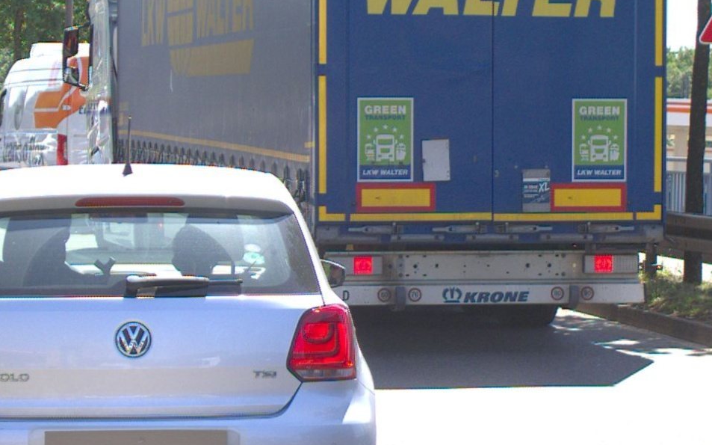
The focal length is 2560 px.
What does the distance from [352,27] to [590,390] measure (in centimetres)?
322

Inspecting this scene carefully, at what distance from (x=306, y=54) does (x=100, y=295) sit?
31.8 feet

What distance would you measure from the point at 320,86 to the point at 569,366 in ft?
8.70

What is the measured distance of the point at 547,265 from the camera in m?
18.4

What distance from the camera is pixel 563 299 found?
18.3 metres

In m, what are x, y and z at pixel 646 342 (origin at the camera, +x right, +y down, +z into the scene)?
(2.20, 0.90, 19.55)

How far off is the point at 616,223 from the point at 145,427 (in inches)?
412

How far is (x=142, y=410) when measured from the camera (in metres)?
8.06

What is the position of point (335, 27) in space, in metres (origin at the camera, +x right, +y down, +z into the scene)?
(-0.14, -1.32, 17.40)

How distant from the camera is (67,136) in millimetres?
40092

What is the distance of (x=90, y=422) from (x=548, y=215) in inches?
404

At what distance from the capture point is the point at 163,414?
8.24m

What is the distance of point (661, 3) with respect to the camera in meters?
18.1

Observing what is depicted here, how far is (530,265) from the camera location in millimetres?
18392

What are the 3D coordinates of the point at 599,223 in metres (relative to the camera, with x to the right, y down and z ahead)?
(1.72, 0.01, 18.16)

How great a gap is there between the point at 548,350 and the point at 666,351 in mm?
864

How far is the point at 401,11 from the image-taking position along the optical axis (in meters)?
17.8

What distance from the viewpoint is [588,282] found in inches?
725
